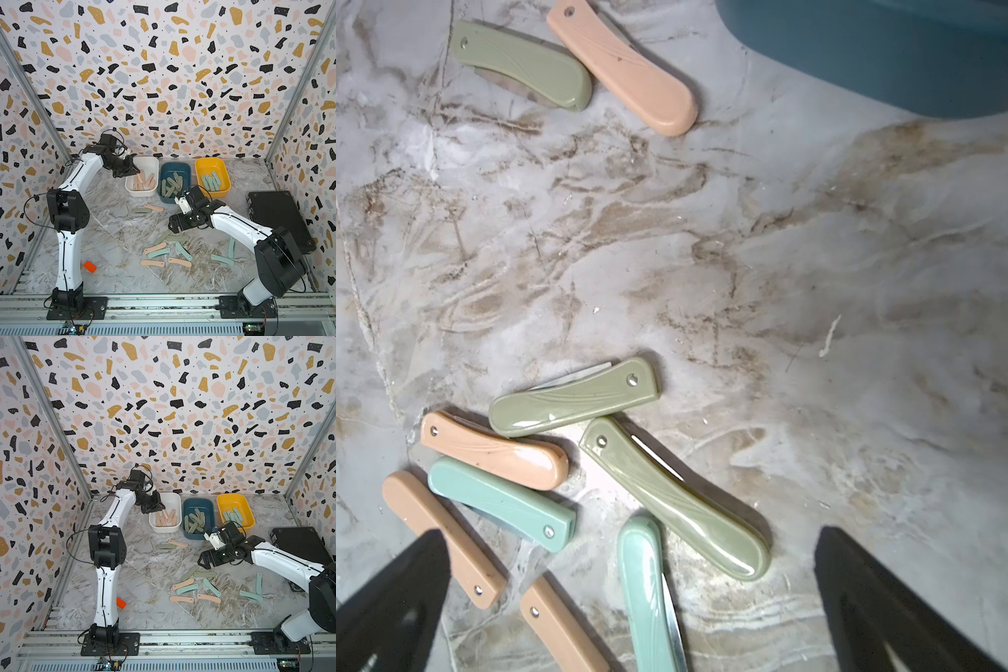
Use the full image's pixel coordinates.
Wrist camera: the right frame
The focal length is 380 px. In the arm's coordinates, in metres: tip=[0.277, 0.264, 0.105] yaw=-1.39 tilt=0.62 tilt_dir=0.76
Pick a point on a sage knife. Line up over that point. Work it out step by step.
Sage knife: pixel (674, 500)
Spot straight below the gripper: (704, 458)
Offset right in the image ≈ -0.011 m
Offset up in the image ≈ -0.016 m
Image right, in the arm's axes = (cos(yaw), sin(yaw)) = (cos(-1.39), sin(-1.39)) = (0.180, -0.984)
Image up, in the arm's axes = (-sin(yaw), cos(yaw)) = (0.984, 0.180)
Move = offset right × image right + offset up × image up = -0.011 × (0.180, -0.984) + (-0.016) × (0.984, 0.180) = (-0.018, 0.008) m
New position = tip + move = (0.277, 0.264) + (-0.018, 0.008) = (0.259, 0.272) m
Length of the move = √((-0.018)² + 0.008²) = 0.01970 m
Already lined up (within 0.02 m)? 0.01970 < 0.02, so yes
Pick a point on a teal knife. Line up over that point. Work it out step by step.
Teal knife: pixel (642, 581)
Spot straight below the gripper: (704, 458)
Offset right in the image ≈ -0.028 m
Offset up in the image ≈ -0.055 m
Image right, in the arm's axes = (cos(yaw), sin(yaw)) = (cos(-1.39), sin(-1.39)) = (0.180, -0.984)
Image up, in the arm's axes = (-sin(yaw), cos(yaw)) = (0.984, 0.180)
Move = offset right × image right + offset up × image up = -0.028 × (0.180, -0.984) + (-0.055) × (0.984, 0.180) = (-0.059, 0.018) m
New position = tip + move = (0.277, 0.264) + (-0.059, 0.018) = (0.218, 0.282) m
Length of the move = √((-0.059)² + 0.018²) = 0.062 m
Already lined up (within 0.02 m)? 0.062 ≥ 0.02, so no
